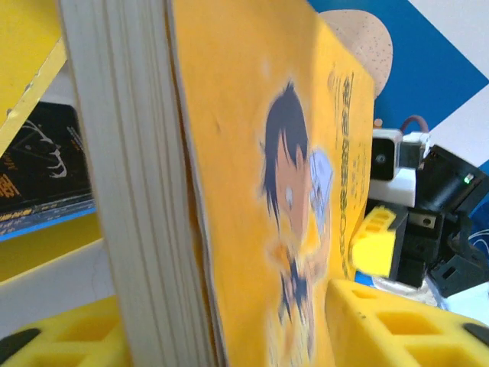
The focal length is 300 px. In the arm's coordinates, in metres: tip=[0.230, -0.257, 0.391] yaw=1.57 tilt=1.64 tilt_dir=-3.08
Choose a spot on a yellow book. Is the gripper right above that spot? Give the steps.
Yellow book: at (279, 102)
Going straight down, the gripper lands at: (249, 295)
Gap right in the picture ≈ -0.031 m (as if seen from straight overhead; perspective puts the point's pixel right of the landing spot)
Gap up in the picture ≈ 0.021 m
Picture right, in the arm's axes = (cos(yaw), sin(yaw)) = (cos(1.57), sin(1.57)) = (0.001, 1.000)
Picture up, in the arm's axes = (-sin(yaw), cos(yaw)) = (-1.000, 0.001)
Move = gap right * picture right + gap up * picture up = -0.031 * (0.001, 1.000) + 0.021 * (-1.000, 0.001) = (-0.021, -0.031) m
Goal = tip + move = (0.230, -0.257) + (-0.021, -0.031) = (0.209, -0.288) m
Distance to move = sqrt((-0.021)^2 + (-0.031)^2) = 0.037 m
Lined up (within 0.02 m)? 0.037 >= 0.02, so no
